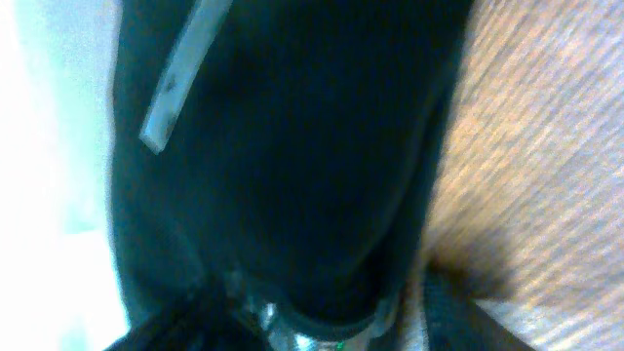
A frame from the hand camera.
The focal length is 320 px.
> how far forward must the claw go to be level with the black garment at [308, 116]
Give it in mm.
22 mm.
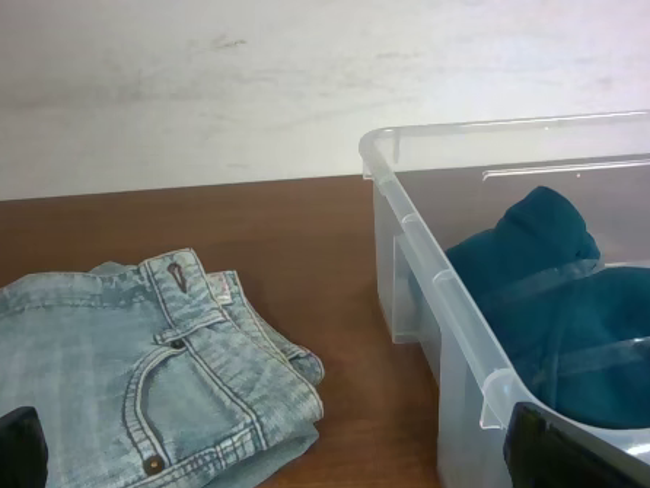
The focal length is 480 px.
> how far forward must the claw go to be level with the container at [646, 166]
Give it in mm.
283 mm.
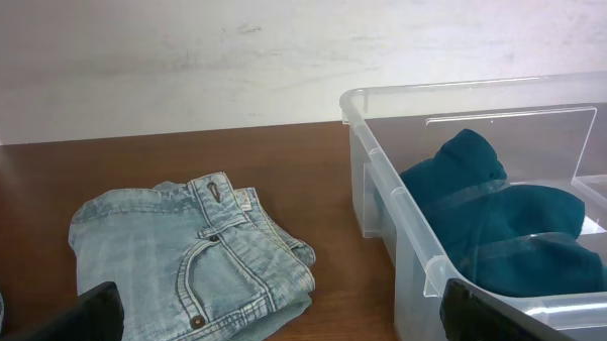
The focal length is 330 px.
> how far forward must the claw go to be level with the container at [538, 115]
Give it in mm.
283 mm.
